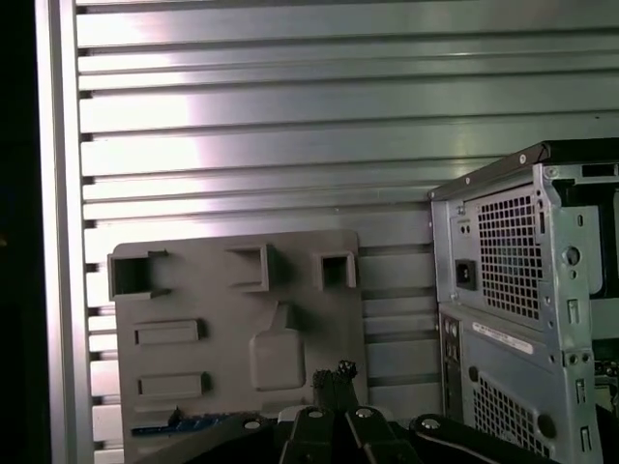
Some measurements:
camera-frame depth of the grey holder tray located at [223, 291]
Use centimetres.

Around 33.8 centimetres.

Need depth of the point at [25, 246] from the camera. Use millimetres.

Looks like 1108 millimetres.

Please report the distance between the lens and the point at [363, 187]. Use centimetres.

Around 35.1 centimetres.

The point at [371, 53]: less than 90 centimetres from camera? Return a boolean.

True

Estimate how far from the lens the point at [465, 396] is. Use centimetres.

29.0 centimetres, roughly.

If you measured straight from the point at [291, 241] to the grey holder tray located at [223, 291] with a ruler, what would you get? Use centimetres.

Looks like 7.4 centimetres.

